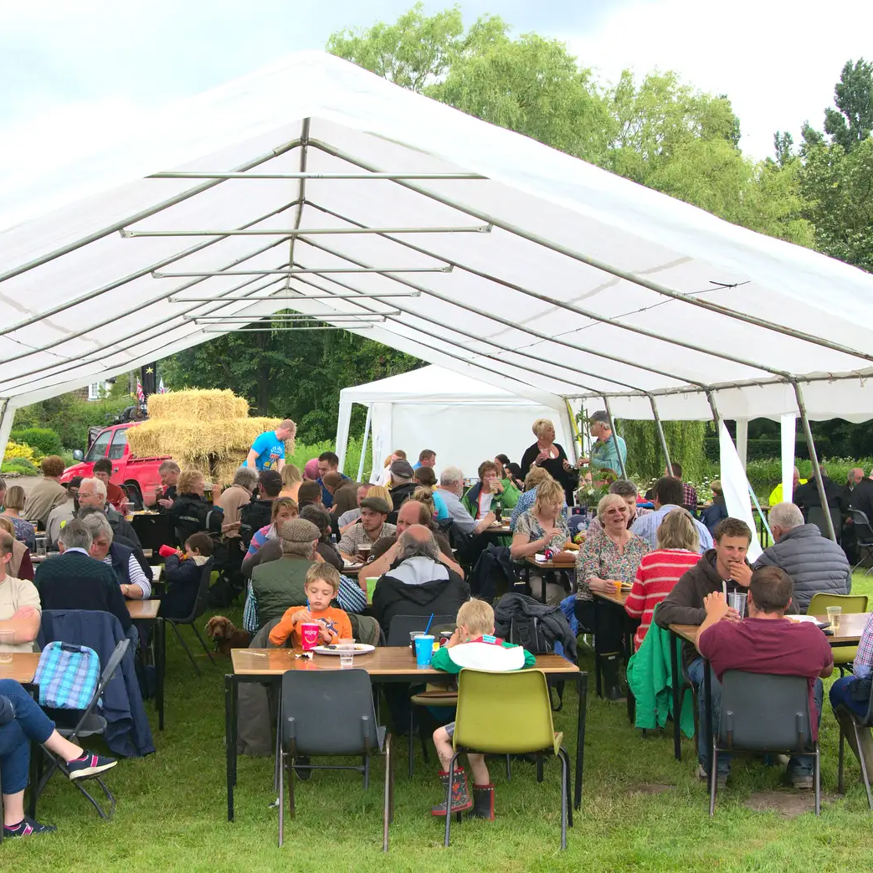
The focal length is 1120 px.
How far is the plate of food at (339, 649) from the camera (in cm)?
496.9
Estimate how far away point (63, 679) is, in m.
4.855
